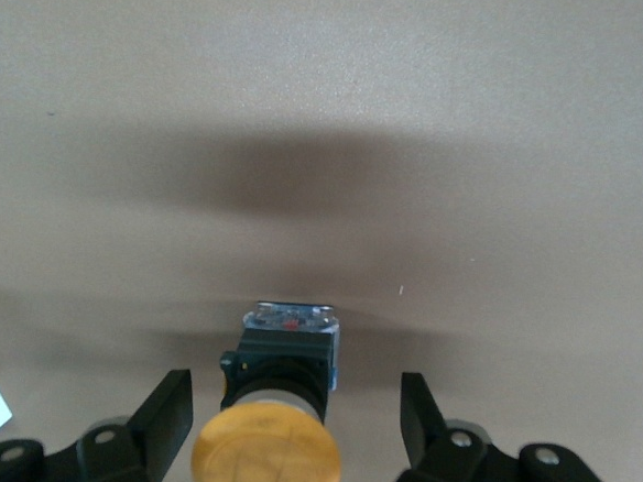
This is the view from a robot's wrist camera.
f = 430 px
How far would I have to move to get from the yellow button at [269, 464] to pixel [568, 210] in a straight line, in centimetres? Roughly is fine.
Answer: around 14 centimetres
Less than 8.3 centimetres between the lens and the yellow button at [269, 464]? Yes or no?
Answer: no
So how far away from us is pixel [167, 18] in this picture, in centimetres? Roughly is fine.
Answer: around 15 centimetres
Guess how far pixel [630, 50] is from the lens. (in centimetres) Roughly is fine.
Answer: around 15 centimetres
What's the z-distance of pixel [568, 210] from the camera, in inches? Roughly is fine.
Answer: around 6 inches
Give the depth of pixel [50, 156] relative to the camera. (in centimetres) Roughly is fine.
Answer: around 16 centimetres
